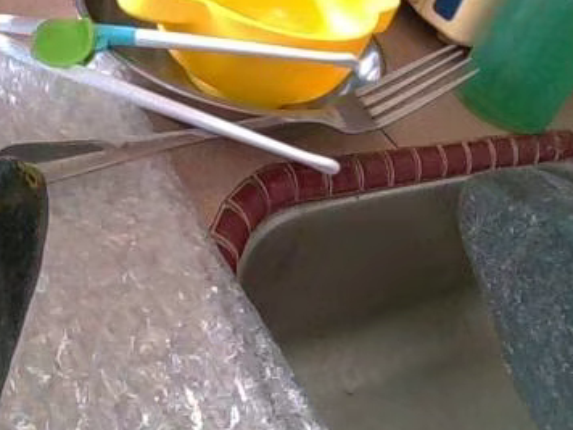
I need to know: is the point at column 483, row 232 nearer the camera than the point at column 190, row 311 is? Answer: yes
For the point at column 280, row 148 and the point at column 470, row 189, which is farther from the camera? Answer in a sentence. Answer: Seen from the camera, of the point at column 280, row 148 and the point at column 470, row 189 the further one is the point at column 280, row 148.
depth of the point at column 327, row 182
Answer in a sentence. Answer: The camera sees the point at column 327, row 182 at a depth of 30.8 centimetres.
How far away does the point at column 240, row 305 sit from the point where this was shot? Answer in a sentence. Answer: From the lens, the point at column 240, row 305 is about 20.7 centimetres away.
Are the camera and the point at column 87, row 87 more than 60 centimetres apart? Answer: no
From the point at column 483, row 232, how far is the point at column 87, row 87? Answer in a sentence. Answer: Between the point at column 483, row 232 and the point at column 87, row 87, the distance is 20.9 centimetres.
